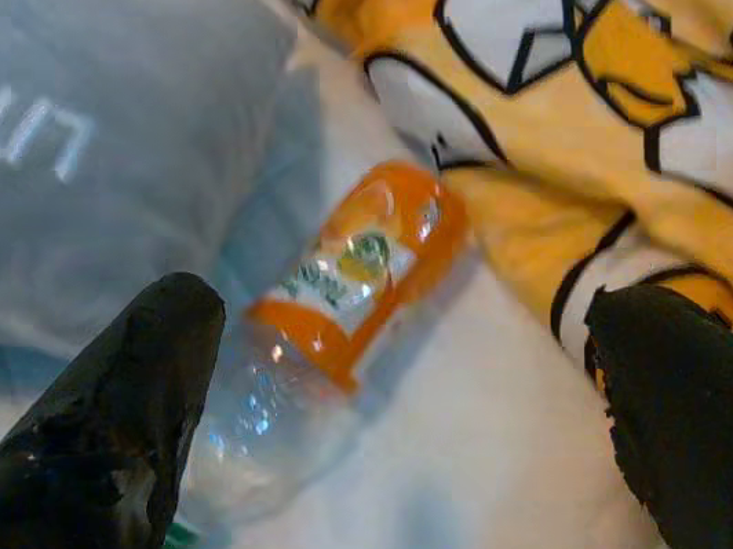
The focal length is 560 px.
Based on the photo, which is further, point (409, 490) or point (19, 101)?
point (409, 490)

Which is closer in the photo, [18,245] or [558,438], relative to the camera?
[18,245]

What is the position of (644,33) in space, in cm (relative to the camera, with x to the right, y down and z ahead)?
(13.0, -11.3, 25.8)

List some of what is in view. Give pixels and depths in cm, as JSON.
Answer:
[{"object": "bottle", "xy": [338, 300], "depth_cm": 20.7}]

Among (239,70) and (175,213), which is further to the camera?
(239,70)

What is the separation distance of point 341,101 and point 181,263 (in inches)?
8.10

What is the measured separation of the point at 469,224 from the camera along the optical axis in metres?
0.237

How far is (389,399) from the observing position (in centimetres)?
23.1

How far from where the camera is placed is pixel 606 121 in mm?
236

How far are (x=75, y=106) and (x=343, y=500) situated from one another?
0.533ft

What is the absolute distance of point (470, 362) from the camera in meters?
0.237

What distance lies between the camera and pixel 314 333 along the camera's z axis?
0.656ft

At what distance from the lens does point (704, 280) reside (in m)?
0.198

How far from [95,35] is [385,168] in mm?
118

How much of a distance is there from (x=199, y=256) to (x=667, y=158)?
7.24 inches

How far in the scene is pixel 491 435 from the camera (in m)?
0.220

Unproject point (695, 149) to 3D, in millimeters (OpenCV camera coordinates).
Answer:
(133, -51, 223)

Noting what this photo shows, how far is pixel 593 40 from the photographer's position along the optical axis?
0.254 meters
